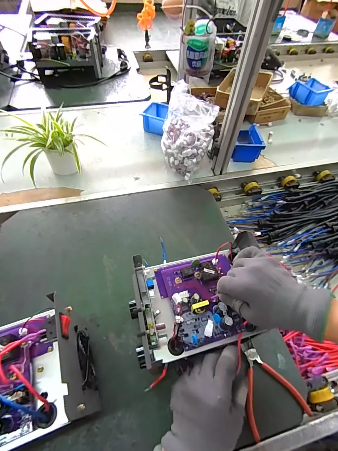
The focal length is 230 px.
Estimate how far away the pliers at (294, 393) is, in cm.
42.6
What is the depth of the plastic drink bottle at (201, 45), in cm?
44.5
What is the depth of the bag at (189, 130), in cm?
71.4
